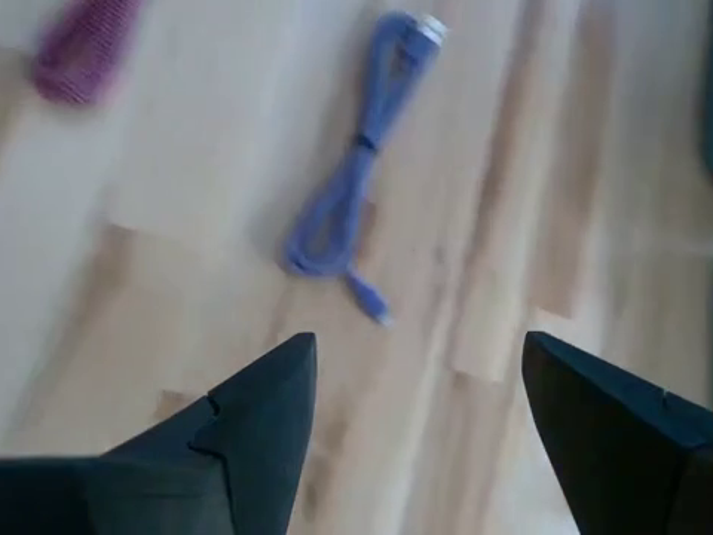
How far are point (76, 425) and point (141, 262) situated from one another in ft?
0.238

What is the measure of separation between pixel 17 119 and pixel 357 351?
181mm

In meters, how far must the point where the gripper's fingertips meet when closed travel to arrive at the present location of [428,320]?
0.157

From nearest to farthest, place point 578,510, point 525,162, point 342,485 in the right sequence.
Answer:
point 578,510 → point 342,485 → point 525,162

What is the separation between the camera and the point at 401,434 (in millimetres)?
253

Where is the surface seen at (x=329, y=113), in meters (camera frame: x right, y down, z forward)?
(-0.014, -0.080, 0.253)

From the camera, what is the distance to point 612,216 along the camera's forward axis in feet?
1.047

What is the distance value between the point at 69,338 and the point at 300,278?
10.2 cm

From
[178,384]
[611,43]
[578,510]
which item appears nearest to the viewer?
[578,510]

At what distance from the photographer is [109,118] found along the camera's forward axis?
217mm

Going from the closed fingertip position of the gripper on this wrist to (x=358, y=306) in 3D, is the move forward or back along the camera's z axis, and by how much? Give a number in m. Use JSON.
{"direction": "forward", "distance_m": 0.142}

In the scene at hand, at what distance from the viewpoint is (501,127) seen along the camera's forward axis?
292mm

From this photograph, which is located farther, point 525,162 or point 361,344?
point 525,162

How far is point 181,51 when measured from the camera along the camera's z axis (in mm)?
230

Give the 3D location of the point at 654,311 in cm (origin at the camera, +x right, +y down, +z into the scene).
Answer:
(21.0, 3.1, 32.6)

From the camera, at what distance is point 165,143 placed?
22.4 centimetres

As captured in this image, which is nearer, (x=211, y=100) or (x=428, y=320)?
(x=211, y=100)

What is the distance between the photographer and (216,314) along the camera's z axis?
22.6 centimetres

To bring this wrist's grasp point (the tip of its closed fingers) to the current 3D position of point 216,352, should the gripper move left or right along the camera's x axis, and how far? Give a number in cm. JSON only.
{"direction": "left", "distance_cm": 8.0}

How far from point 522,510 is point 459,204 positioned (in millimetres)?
182

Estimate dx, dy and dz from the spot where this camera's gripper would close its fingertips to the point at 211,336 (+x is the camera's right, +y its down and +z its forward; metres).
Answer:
(-0.082, 0.013, 0.116)

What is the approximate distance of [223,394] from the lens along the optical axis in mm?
75

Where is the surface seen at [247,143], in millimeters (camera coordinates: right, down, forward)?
(-53, -60, 237)

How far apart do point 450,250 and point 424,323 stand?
0.146 ft

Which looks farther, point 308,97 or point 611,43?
point 611,43

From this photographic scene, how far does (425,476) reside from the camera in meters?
0.256

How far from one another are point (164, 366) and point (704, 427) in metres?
0.205
